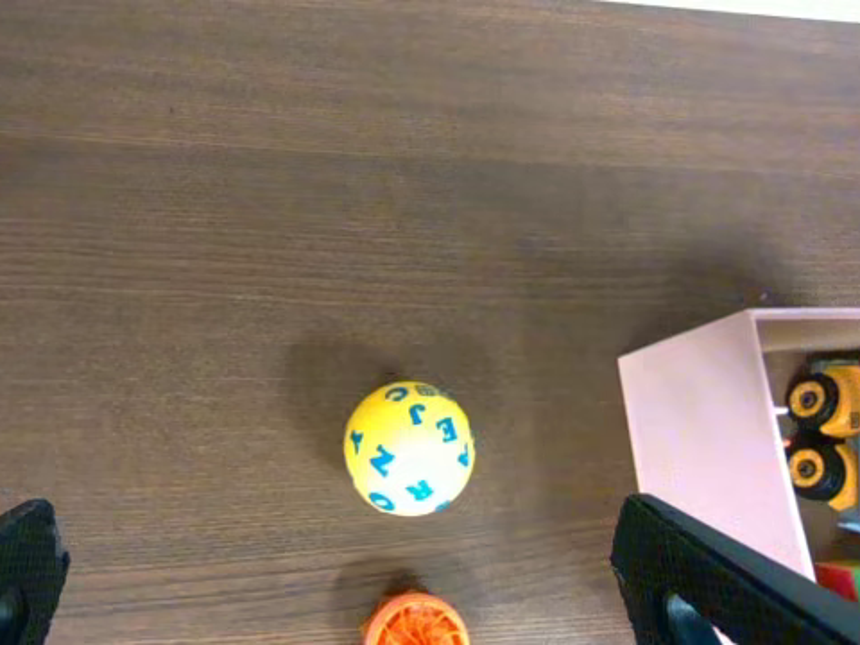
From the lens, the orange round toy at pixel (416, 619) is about 11 inches away.
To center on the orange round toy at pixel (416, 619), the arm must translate right.
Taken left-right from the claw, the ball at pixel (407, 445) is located 1 inch right.
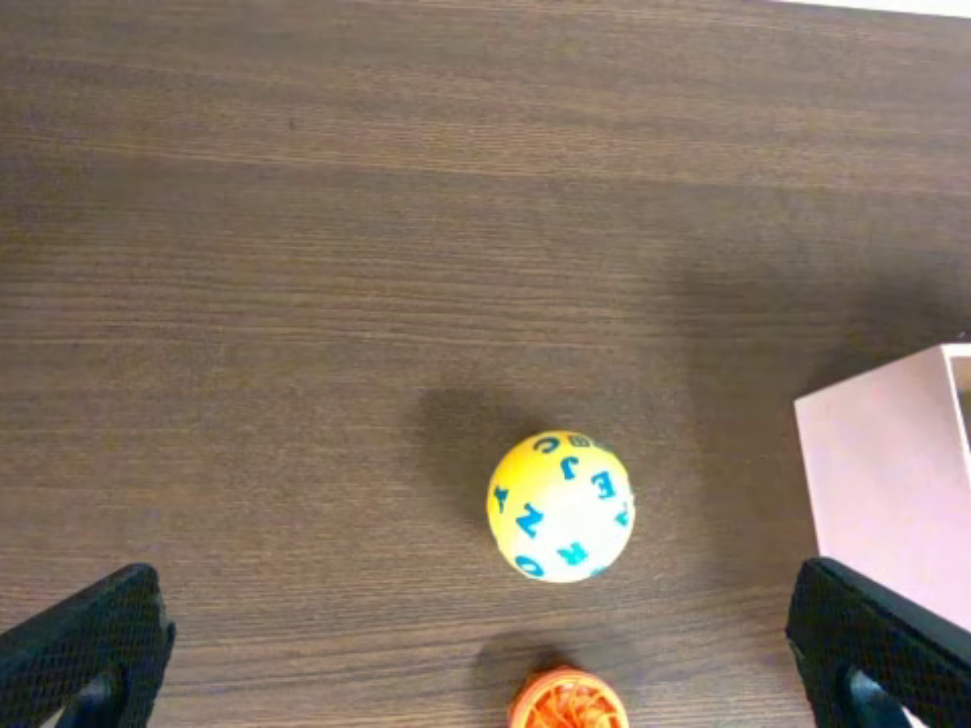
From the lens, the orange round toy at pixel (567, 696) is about 11 inches away.
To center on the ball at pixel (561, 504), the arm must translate right.
